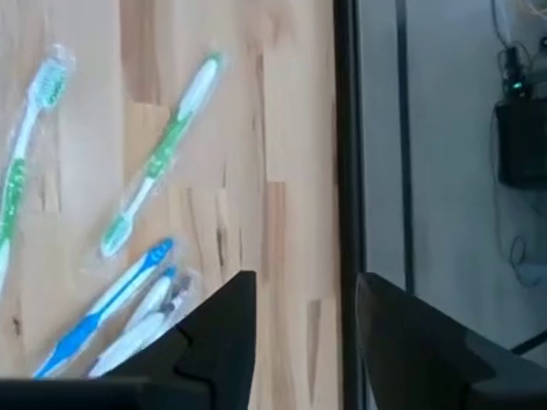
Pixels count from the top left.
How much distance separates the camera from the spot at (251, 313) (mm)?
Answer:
87 millimetres
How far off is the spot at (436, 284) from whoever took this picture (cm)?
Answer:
224.3 centimetres
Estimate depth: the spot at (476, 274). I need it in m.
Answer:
2.499 metres
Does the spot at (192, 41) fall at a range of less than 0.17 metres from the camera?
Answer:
no
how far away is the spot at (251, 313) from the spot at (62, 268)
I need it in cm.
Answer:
24.4 centimetres
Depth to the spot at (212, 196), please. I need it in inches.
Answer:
14.4 inches
